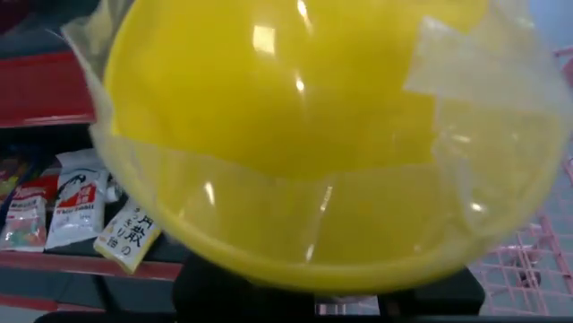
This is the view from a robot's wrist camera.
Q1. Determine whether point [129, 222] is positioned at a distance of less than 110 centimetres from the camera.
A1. yep

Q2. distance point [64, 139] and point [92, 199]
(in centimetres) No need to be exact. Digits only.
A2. 29

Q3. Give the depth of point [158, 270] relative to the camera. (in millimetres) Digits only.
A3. 537

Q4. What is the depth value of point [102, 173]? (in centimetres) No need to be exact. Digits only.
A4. 63

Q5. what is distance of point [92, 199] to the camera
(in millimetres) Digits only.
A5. 608

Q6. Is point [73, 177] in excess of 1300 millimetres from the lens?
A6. nope

